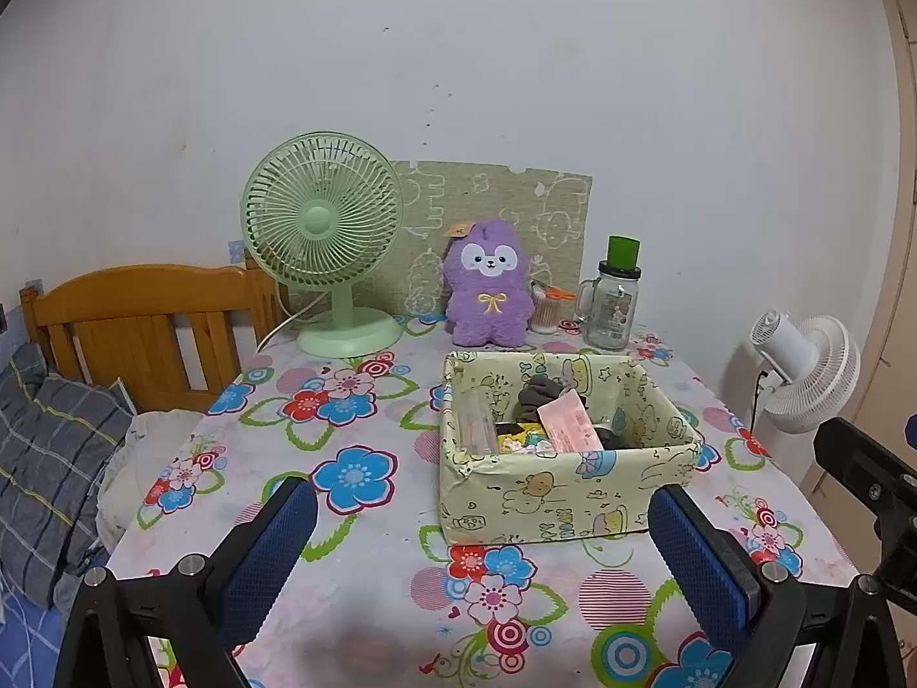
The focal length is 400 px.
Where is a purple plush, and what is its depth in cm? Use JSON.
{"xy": [487, 287], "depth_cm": 61.1}
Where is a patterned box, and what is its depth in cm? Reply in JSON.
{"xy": [561, 496], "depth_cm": 26.7}
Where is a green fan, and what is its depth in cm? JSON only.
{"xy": [322, 232], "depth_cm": 44.3}
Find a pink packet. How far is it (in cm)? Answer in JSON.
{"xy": [570, 426], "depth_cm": 33.6}
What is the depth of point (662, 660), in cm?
20.0
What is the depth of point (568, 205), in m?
0.675
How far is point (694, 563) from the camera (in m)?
0.079
